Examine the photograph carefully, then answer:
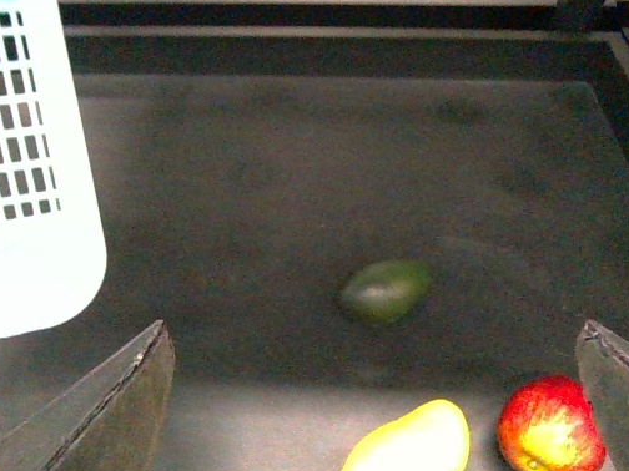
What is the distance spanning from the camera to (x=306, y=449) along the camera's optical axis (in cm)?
42.1

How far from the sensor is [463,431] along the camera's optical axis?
374mm

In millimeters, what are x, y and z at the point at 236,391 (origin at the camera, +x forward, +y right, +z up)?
(453, -70, -141)

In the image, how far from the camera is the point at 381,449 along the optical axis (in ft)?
1.21

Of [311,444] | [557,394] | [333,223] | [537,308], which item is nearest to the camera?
[557,394]

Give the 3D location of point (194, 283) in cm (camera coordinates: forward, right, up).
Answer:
(52.6, -12.6, -5.0)

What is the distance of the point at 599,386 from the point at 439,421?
1.013 feet

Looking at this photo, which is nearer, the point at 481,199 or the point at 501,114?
the point at 481,199

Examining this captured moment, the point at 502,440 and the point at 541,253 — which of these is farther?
the point at 541,253

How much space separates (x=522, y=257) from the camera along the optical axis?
520mm

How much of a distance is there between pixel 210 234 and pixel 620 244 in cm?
44.9

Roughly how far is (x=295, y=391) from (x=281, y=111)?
397 mm

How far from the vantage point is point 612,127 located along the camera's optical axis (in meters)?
0.63

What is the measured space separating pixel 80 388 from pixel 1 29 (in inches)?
16.21

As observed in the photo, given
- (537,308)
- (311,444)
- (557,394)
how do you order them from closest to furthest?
1. (557,394)
2. (311,444)
3. (537,308)

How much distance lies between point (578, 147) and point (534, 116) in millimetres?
73

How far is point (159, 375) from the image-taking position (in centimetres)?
9.3

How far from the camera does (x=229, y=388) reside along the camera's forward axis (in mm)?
456

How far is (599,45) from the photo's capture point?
0.66 metres

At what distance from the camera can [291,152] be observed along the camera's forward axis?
64.0 cm

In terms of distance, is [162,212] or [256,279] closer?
[256,279]

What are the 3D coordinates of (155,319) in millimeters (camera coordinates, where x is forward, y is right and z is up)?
(503, -159, -84)

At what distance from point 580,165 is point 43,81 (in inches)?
22.93
